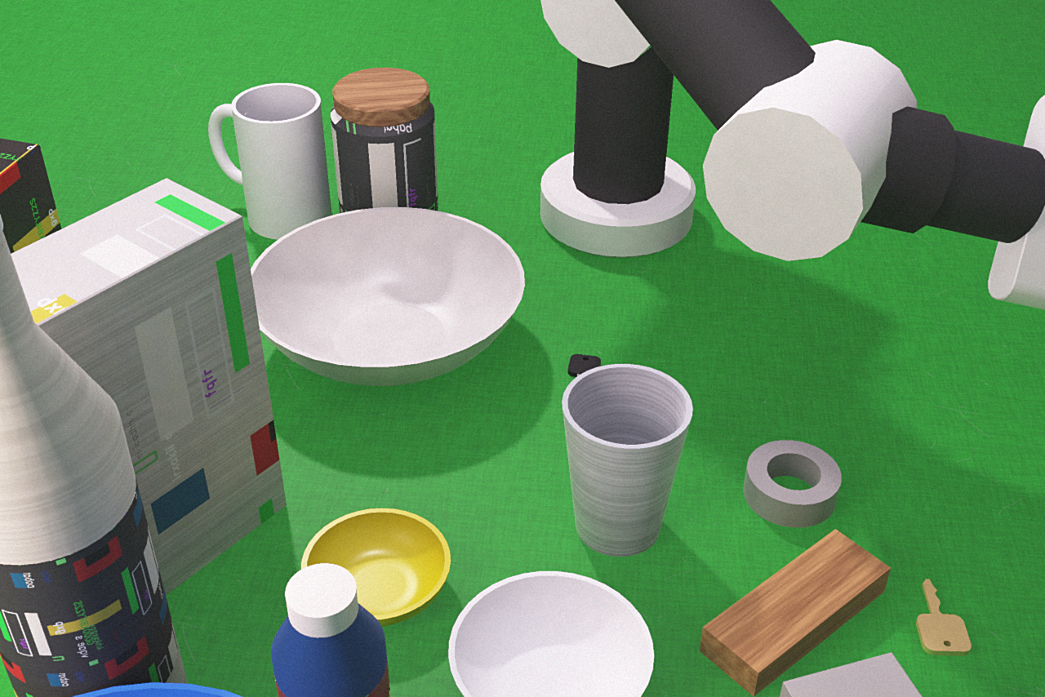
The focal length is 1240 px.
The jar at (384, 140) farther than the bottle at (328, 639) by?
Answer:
~0.368 m.
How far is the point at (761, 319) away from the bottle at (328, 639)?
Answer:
~0.465 m.
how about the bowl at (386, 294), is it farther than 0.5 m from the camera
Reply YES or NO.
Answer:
YES.
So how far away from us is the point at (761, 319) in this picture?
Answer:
~0.888 m.
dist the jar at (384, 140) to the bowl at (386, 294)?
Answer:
~0.111 m.
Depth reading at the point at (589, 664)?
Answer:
~0.642 m.
